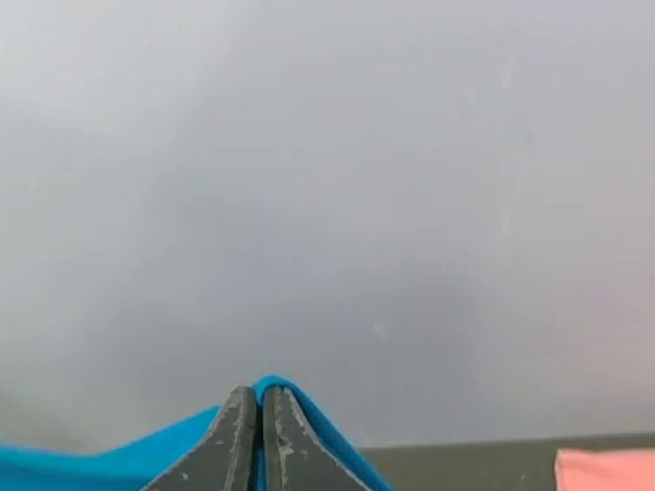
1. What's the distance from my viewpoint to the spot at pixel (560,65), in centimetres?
49.2
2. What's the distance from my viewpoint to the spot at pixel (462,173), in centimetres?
55.0
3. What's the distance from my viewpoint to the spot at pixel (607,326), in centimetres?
61.4
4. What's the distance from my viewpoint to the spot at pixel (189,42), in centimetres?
52.0
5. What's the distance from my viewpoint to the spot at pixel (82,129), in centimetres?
57.6
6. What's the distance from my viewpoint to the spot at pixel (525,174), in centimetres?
54.4
